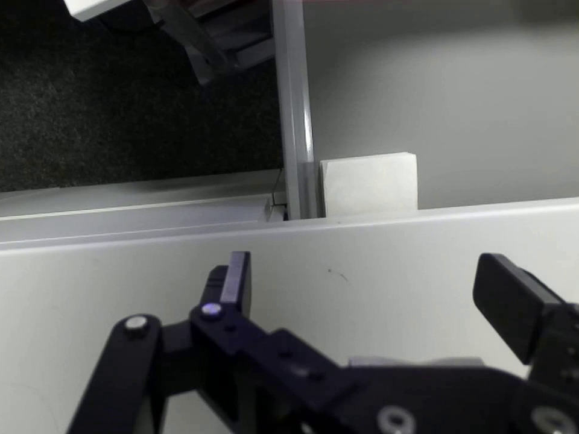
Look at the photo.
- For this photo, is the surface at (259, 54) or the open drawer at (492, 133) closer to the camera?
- the open drawer at (492, 133)
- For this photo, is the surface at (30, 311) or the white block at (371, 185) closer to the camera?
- the surface at (30, 311)
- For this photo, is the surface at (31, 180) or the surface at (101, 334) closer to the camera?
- the surface at (101, 334)
